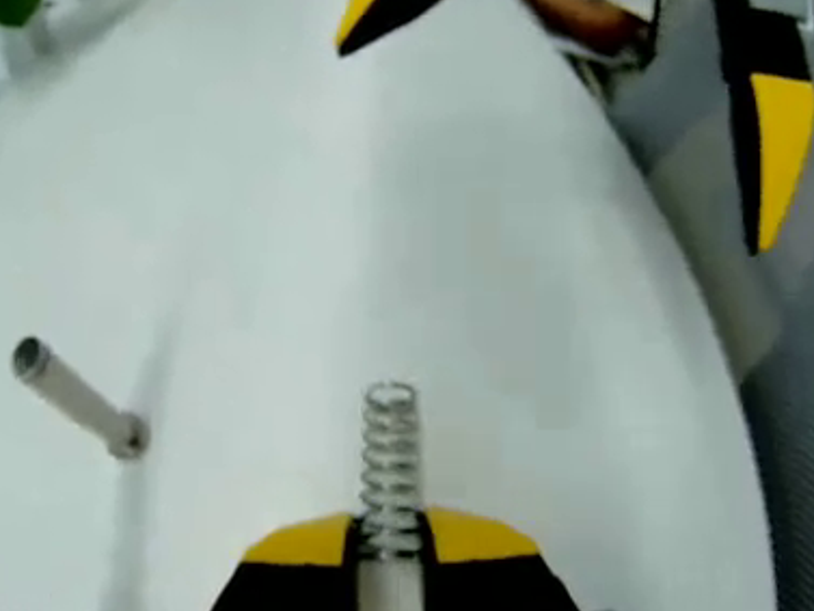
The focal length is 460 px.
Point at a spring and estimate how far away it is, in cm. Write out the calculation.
Pixel: (389, 450)
Opposite edges: (361, 469), (420, 472)
Size in pixels = √((420 - 361)² + (472 - 469)²) = 59 px
Physical size ≈ 1.6 cm
Depth = focal length · physical size / size in pixels = 460 · 1.6 / 59 = 12.5 cm
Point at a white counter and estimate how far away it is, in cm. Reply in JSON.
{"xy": [214, 163], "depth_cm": 21.3}
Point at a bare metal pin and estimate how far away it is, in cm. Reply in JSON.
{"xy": [78, 396], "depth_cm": 10.1}
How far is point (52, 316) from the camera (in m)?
0.161
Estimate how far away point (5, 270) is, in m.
0.177
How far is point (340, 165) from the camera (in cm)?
20.8
